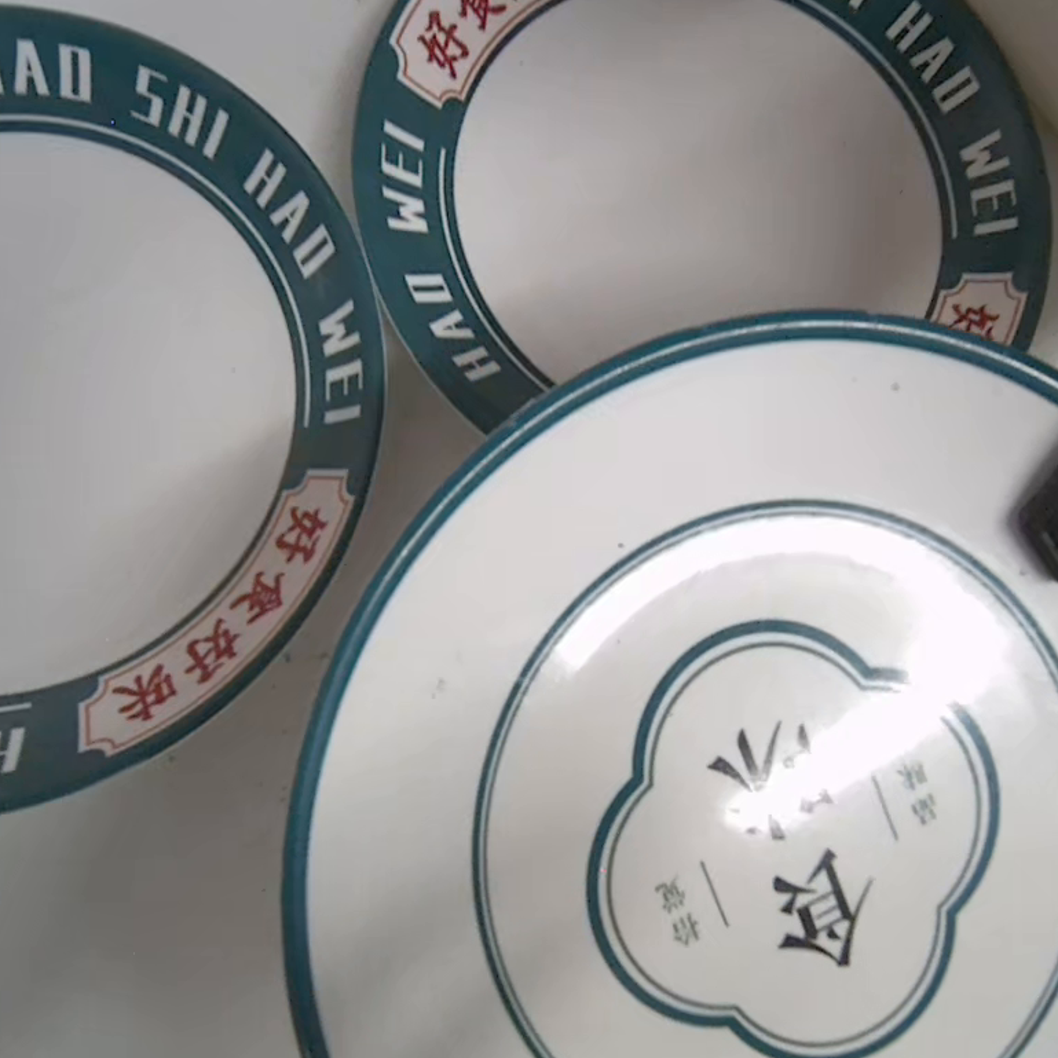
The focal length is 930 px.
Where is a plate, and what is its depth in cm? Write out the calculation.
Location: (742, 135)
Edges: (353, 175), (1010, 73)
Size in the image = √((1010 - 353)² + (175 - 73)²) = 665 px
Physical size ≈ 17.9 cm
Depth = focal length × physical size / size in the image = 930 × 17.9 / 665 = 25.0 cm
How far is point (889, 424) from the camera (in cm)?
15.6
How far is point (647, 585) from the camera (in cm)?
15.5
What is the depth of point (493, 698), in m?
0.152
